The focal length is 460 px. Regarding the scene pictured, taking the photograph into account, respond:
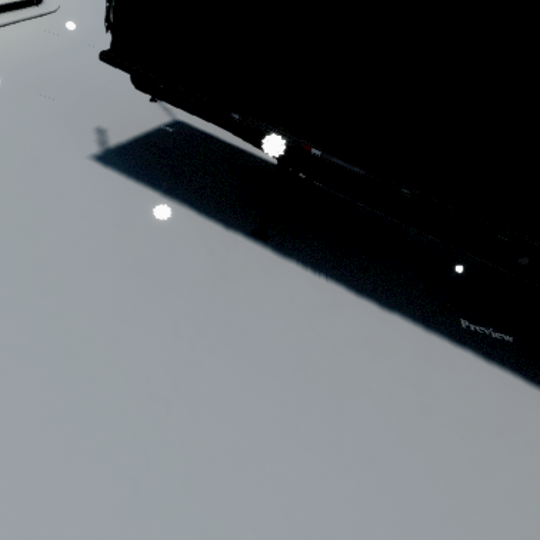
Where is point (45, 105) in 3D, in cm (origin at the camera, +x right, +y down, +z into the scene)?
(-357, -262, 683)

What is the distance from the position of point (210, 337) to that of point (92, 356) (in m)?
1.07

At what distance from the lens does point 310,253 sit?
5.83 metres

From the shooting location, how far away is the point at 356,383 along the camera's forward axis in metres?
4.48

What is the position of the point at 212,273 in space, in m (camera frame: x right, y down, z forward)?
(-0.65, 0.02, 5.05)

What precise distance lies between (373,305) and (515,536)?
2371 mm

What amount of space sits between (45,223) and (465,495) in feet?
15.5

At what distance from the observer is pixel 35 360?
3.70 meters

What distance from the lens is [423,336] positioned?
17.3 ft

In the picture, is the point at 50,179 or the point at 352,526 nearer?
the point at 352,526

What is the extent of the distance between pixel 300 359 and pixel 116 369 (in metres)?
1.70

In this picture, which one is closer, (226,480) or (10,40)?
(226,480)

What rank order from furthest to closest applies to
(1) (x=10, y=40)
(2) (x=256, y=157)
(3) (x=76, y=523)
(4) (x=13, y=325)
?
(1) (x=10, y=40) > (2) (x=256, y=157) > (4) (x=13, y=325) > (3) (x=76, y=523)

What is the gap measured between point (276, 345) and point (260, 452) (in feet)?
3.57

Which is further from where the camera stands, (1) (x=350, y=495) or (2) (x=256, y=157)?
(2) (x=256, y=157)

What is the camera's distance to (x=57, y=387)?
360 cm

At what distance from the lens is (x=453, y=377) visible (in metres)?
4.92

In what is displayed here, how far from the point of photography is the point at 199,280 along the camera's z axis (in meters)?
4.91

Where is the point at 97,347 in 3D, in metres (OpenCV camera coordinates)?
(-1.48, 0.65, 3.95)

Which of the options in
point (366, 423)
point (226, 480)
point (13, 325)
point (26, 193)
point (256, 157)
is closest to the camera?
point (226, 480)

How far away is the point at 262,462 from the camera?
3.66 meters

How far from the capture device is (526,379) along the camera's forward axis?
523cm

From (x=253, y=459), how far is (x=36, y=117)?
5730 mm
